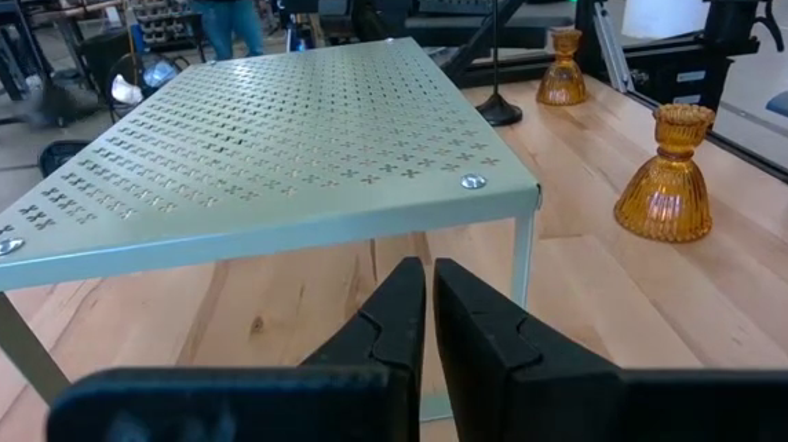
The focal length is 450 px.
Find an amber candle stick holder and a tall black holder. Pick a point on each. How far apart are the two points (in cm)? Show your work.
Amber candle stick holder: pixel (661, 209), depth ~ 34.0 cm
Tall black holder: pixel (502, 113), depth ~ 57.7 cm
Difference in the image plane ~ 13.4 cm
Depth difference = 57.7 - 34.0 = 23.7 cm
Distance = sqrt(difference in the image plane**2 + depth difference**2) = sqrt(13.4**2 + 23.7**2) = 27.2 cm
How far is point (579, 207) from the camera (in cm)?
38.9
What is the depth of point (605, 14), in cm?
65.6
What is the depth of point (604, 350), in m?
0.261
